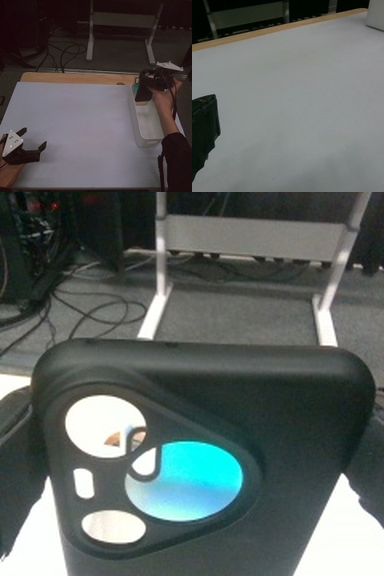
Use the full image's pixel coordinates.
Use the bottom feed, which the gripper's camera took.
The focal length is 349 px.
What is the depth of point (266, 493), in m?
0.086
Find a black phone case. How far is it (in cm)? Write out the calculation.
Pixel: (204, 463)
Edges: (47, 458), (349, 458)
Apparent span = 349 - 47 = 302 px
Real span ≈ 7.2 cm
Distance = focal length × real span / apparent span = 349 × 7.2 / 302 = 8.3 cm
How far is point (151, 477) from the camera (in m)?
0.084
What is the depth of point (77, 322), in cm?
158.9
